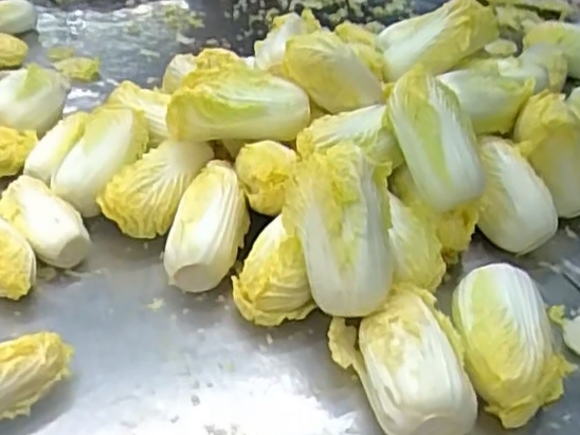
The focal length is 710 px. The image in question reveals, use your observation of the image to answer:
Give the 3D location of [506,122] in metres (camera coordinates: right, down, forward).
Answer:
(0.234, -0.103, 0.769)

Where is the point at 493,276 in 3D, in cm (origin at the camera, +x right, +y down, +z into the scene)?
(18.1, 5.3, 63.6)

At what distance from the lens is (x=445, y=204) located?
2.201 ft

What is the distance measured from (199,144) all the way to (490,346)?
0.362 meters

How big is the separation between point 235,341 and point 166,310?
0.240ft

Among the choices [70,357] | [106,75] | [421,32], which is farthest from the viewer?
[106,75]

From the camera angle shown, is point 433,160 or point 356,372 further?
point 433,160

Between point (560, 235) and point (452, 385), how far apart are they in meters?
0.319

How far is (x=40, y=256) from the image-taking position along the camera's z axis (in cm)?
66.2

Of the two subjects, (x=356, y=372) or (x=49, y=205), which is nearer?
(x=356, y=372)

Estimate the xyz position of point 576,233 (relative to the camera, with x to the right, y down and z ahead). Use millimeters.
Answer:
(314, 17, 784)

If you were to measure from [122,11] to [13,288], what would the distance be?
676mm

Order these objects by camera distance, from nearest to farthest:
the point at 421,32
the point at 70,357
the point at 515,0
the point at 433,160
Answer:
1. the point at 70,357
2. the point at 433,160
3. the point at 421,32
4. the point at 515,0

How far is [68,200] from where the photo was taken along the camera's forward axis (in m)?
0.706

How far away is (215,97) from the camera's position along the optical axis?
707 mm

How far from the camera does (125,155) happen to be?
0.723 m

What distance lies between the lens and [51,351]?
21.74 inches

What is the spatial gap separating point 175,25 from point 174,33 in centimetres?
2.4

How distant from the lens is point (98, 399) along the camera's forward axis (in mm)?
565

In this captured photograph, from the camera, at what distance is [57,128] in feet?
2.560

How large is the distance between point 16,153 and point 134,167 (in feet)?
0.492

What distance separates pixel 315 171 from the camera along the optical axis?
60.1 centimetres
